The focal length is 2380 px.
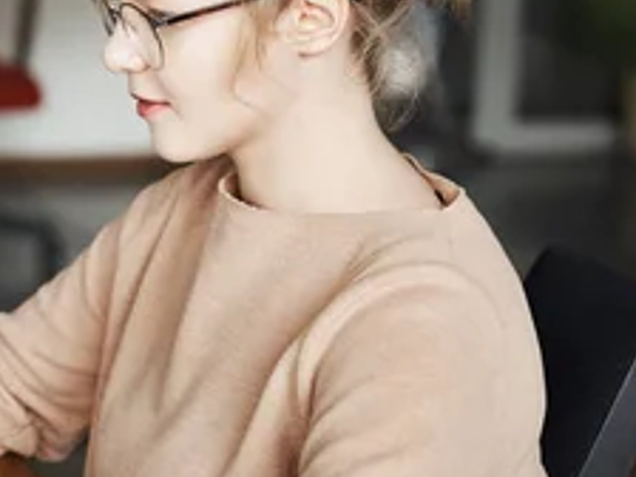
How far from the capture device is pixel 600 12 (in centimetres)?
605

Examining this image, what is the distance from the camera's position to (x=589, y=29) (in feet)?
20.1

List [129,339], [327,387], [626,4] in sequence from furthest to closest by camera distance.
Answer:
[626,4] > [129,339] > [327,387]

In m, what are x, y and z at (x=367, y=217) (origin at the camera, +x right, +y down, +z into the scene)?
(0.03, -0.01, 1.34)

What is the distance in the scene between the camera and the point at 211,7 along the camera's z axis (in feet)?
4.28

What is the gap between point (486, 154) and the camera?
6.06 m

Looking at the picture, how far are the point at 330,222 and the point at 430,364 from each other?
15 cm

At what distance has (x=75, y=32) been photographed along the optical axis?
225 inches

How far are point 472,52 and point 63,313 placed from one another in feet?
15.1

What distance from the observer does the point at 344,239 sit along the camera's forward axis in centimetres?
134

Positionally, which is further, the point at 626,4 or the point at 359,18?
the point at 626,4

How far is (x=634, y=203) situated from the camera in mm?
5620

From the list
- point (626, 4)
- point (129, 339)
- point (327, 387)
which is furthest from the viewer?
point (626, 4)

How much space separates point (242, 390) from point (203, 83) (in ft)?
0.57

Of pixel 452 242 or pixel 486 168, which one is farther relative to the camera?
pixel 486 168

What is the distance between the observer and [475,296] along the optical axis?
1274 millimetres

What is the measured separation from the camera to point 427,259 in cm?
129

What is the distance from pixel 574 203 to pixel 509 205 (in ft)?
0.58

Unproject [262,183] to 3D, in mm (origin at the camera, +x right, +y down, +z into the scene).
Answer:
(-32, -32, 1382)

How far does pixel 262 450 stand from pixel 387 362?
0.37 feet

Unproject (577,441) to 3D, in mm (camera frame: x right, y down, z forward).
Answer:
(168, 132, 1539)

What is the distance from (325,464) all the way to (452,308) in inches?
4.9

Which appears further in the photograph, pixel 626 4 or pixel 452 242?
pixel 626 4
